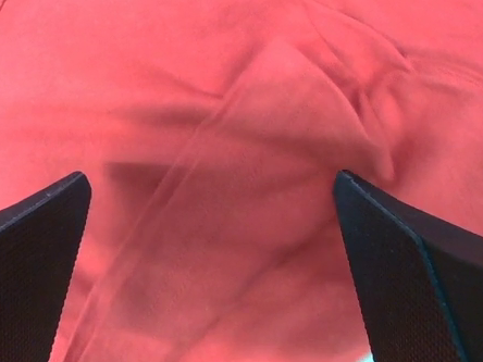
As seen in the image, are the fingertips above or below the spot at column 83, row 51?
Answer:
Below
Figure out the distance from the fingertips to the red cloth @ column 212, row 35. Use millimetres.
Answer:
Roughly 55 mm
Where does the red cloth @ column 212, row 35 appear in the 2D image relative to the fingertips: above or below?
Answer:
Above
